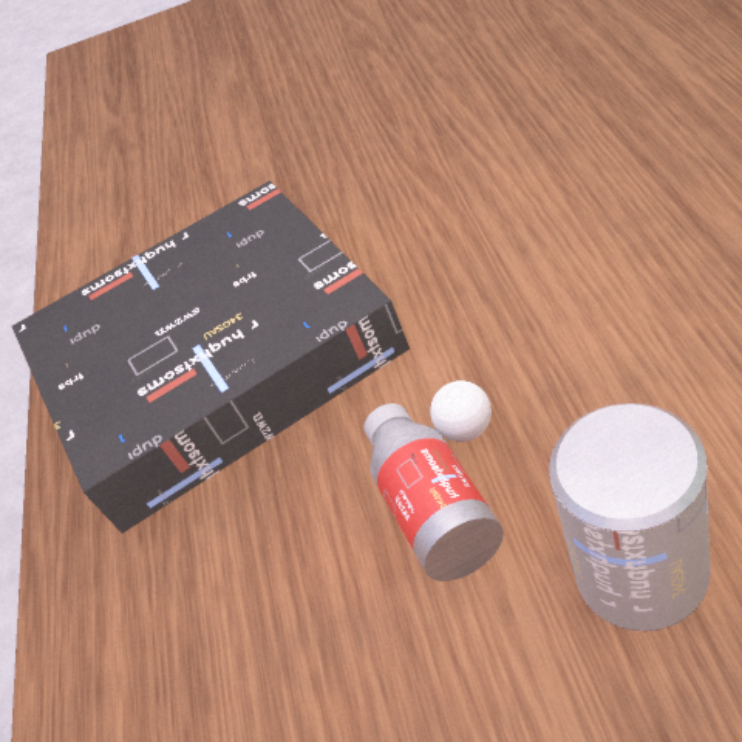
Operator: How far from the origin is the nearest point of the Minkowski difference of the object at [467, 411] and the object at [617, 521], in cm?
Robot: around 10cm
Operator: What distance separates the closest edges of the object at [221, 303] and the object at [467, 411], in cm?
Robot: around 7cm
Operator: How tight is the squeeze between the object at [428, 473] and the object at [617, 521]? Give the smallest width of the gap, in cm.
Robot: around 4cm
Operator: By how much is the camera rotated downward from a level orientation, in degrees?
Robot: around 44 degrees
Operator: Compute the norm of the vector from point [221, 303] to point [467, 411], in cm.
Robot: around 22cm
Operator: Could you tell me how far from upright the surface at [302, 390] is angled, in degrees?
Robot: around 0 degrees
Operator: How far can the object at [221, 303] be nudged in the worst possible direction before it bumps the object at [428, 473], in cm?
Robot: around 7cm
